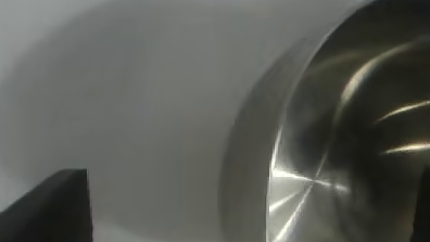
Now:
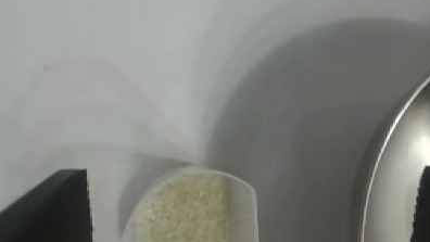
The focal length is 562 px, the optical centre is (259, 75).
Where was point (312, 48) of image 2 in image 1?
[34, 74]
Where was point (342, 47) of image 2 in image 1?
[70, 69]
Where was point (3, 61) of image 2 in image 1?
out of view
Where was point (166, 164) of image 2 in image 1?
out of view
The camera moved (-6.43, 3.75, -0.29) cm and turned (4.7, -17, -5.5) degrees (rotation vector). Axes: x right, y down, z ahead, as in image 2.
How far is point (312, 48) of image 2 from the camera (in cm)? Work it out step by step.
In image 1: (34, 74)
Lens distortion: small
Without the rotation = (34, 74) rotated by (-4.7, 17, 5.5) degrees = (210, 106)
Parallax in x = 210 - 312 = -102 px
Pixels from centre = 210 - 259 = -49 px
Depth = (focal length × move right - pixels from centre × move ahead) / parallax = (562 × (-6.43) - (-49) × (-0.29)) / (-102) = (-3613.66 - 14.21) / (-102) = -3627.87 / (-102) = 35.6 cm
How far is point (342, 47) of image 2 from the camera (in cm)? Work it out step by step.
In image 1: (70, 69)
Lens distortion: small
Without the rotation = (70, 69) rotated by (-4.7, 17, 5.5) degrees = (242, 105)
Parallax in x = 242 - 342 = -100 px
Pixels from centre = 242 - 259 = -17 px
Depth = (focal length × move right - pixels from centre × move ahead) / parallax = (562 × (-6.43) - (-17) × (-0.29)) / (-100) = (-3613.66 - 4.93) / (-100) = -3618.59 / (-100) = 36.2 cm
